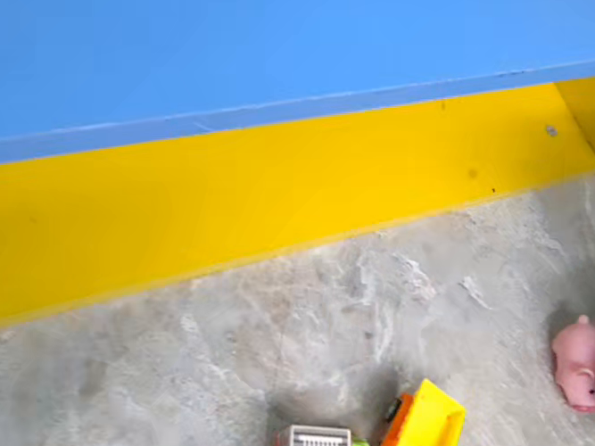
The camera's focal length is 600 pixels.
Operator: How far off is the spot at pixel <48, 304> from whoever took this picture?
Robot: Close to 29.4 cm.
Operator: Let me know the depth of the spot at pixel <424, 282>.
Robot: Looks like 36.3 cm.
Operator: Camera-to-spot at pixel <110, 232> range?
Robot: Roughly 31.7 cm from the viewpoint.
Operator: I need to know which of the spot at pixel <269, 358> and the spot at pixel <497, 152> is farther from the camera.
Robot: The spot at pixel <497, 152> is farther.
